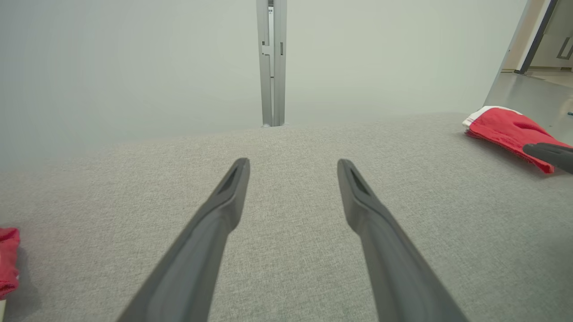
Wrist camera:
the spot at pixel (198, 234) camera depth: 0.065m
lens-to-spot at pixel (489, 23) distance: 0.767m
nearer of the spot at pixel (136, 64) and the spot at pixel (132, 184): The spot at pixel (132, 184)
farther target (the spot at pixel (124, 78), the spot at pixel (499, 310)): The spot at pixel (124, 78)
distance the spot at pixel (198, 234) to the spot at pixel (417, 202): 0.270m
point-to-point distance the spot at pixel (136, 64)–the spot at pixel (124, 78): 0.053m
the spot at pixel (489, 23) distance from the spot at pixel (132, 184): 1.184m
